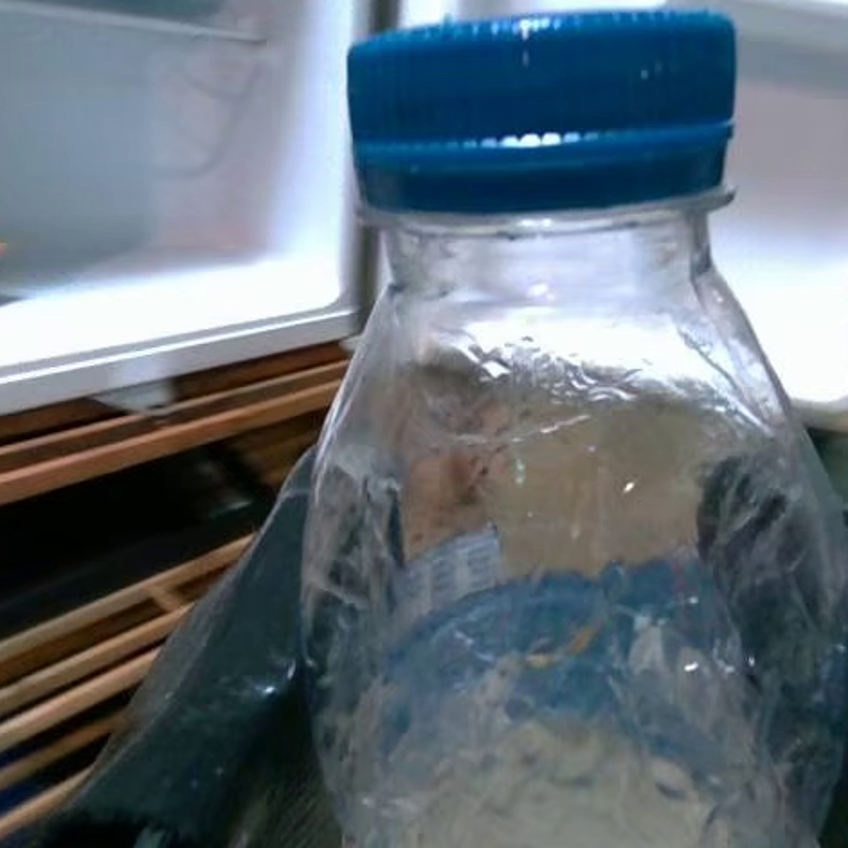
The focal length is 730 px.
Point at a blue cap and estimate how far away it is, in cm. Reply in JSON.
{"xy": [539, 98], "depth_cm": 5.8}
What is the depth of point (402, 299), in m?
0.077
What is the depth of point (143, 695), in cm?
6.0
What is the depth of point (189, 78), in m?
0.593
